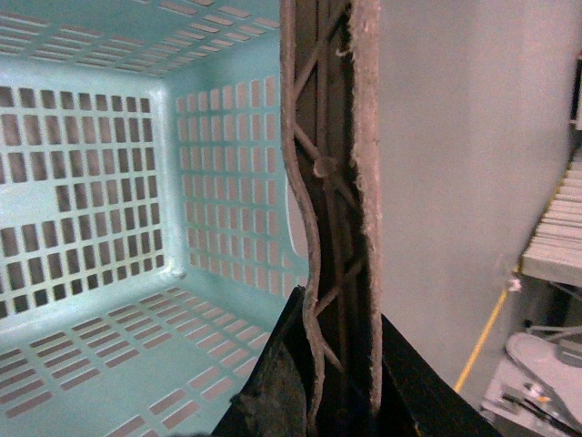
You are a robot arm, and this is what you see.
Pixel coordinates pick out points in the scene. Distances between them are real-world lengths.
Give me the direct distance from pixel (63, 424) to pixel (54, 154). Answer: 7.9 inches.
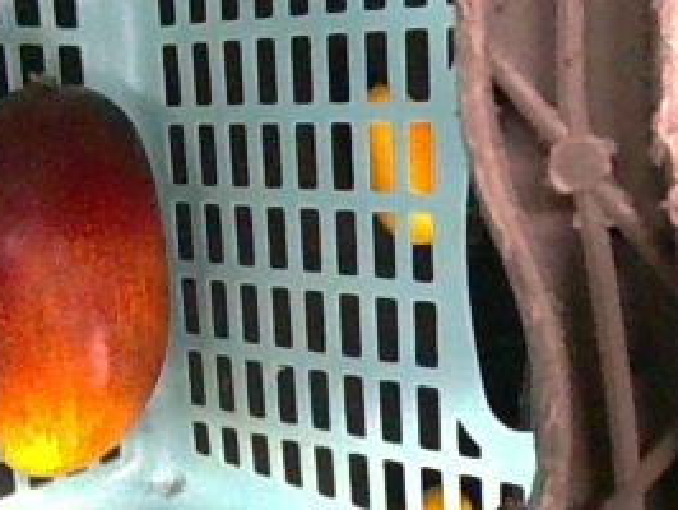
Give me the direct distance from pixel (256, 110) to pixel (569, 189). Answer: 10.6 inches.
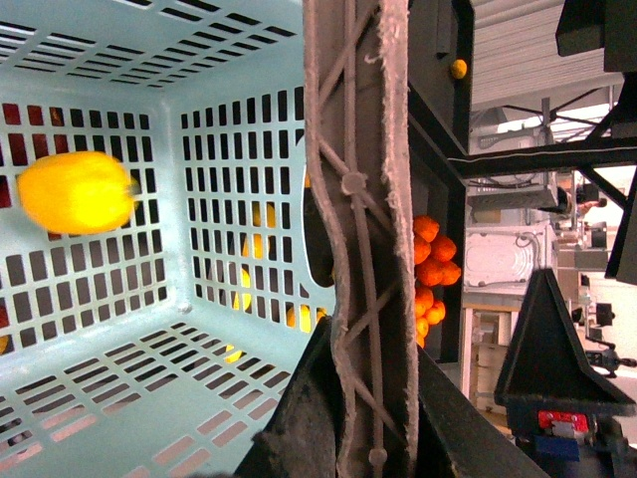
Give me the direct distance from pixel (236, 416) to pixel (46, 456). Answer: 4.3 inches.
